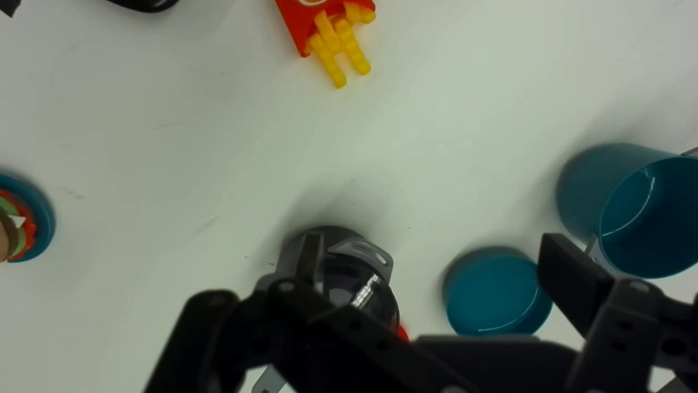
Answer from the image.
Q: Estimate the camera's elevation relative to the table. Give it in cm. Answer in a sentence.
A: It's 39.3 centimeters up.
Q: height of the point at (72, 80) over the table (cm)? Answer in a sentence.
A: Its height is 0.0 centimeters.
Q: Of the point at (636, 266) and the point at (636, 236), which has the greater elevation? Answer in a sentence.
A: It's the point at (636, 266).
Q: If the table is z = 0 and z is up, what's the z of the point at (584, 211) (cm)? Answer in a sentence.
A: Its height is 5.2 centimeters.
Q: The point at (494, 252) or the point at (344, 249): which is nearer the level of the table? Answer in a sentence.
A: It's the point at (494, 252).
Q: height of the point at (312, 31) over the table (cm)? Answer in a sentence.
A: Its height is 2.6 centimeters.
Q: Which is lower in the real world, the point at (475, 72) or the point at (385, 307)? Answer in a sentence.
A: It's the point at (475, 72).
